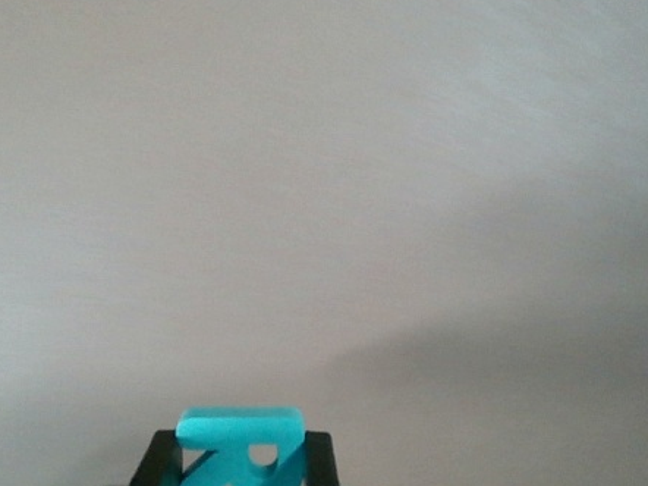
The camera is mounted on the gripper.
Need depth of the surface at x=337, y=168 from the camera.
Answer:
0.245 m
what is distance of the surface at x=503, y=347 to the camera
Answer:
0.245 m
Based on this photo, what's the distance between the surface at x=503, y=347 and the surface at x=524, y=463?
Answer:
0.050 m
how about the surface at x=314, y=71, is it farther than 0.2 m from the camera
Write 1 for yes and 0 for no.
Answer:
1
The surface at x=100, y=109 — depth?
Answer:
0.245 m
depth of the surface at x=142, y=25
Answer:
0.246 m
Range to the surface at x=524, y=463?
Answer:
0.244 m
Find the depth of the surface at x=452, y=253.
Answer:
0.245 m
